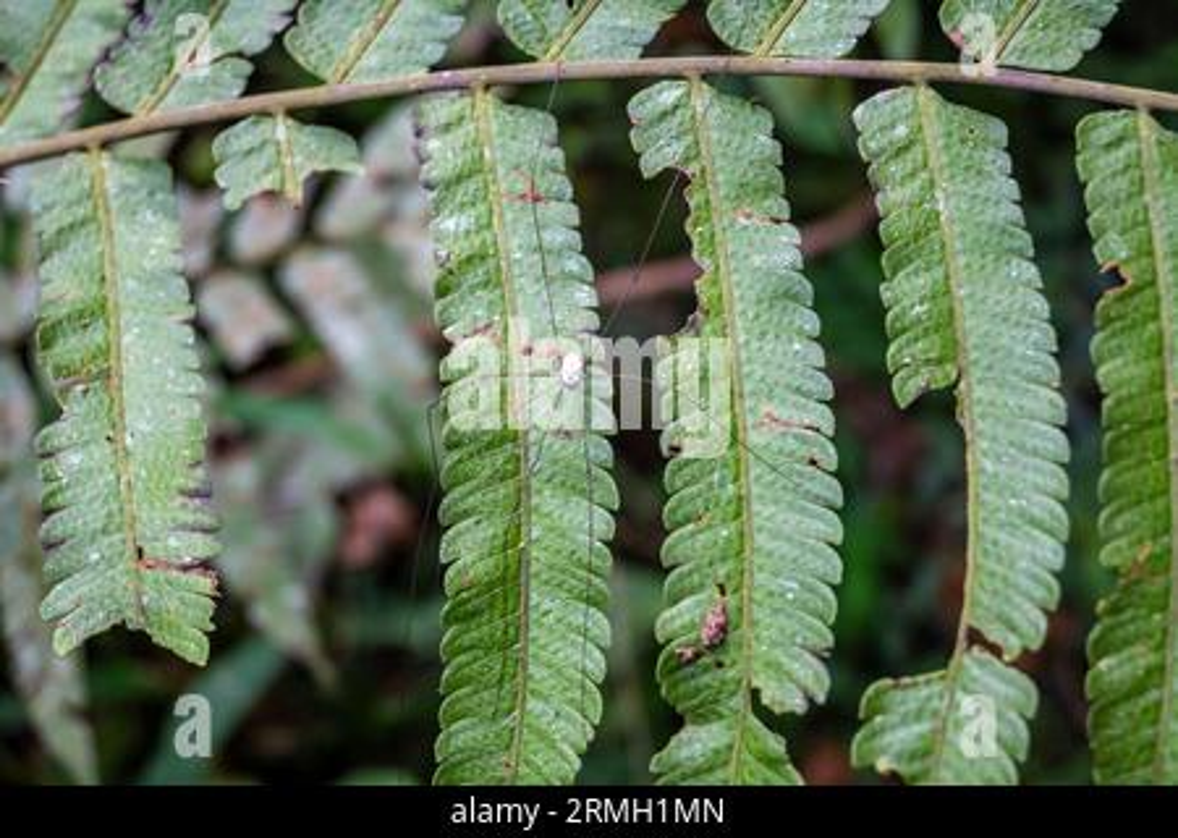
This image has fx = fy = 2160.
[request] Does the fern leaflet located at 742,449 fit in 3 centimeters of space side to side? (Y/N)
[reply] Y.
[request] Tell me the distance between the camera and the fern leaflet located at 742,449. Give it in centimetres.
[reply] Roughly 25.5 centimeters.
